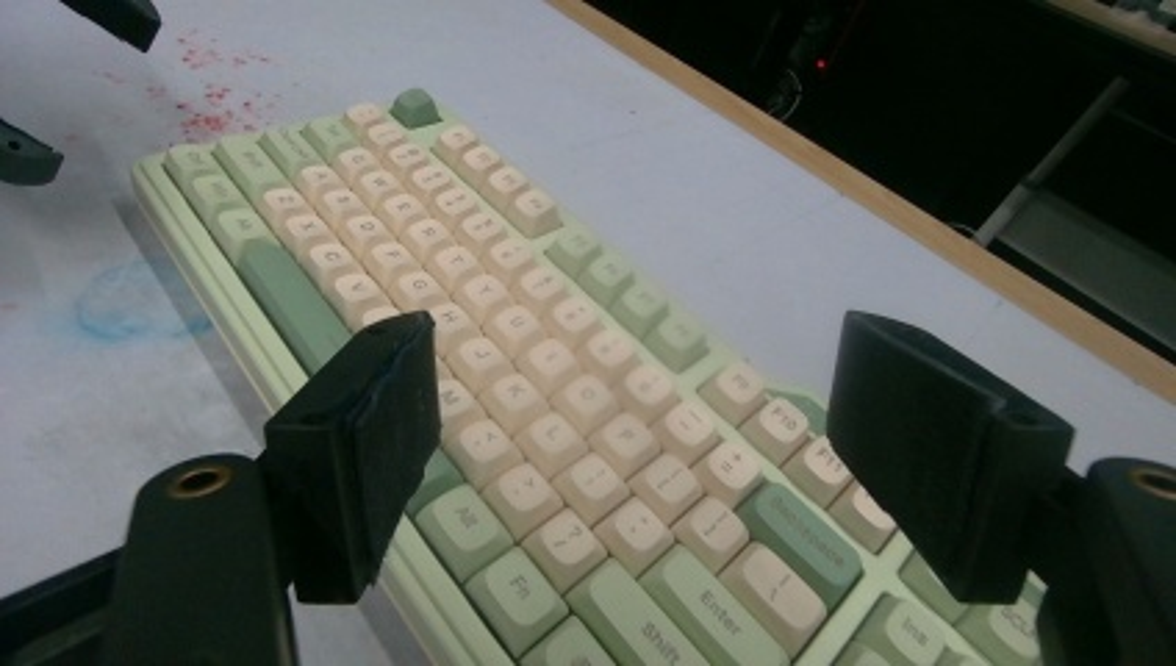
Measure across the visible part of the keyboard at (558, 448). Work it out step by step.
Real size ≈ 14.0 cm
Opposite edges: (414, 629), (676, 302)
Size in the image = sqrt((676 - 414)^2 + (629 - 302)^2) = 419 px
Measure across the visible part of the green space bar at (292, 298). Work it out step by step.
Real size ≈ 1.7 cm
Opposite edges: (271, 315), (313, 283)
Size in the image = sqrt((313 - 271)^2 + (315 - 283)^2) = 53 px
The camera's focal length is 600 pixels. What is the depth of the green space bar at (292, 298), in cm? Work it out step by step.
Distance from the camera = focal length * real size / size in the image = 600 * 1.7 / 53 = 19.2 cm
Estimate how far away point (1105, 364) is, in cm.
34.3
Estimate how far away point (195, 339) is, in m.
0.215
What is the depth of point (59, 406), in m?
0.186
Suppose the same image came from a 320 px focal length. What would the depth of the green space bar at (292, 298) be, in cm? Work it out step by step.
Distance from the camera = focal length * real size / size in the image = 320 * 1.7 / 53 = 10.3 cm
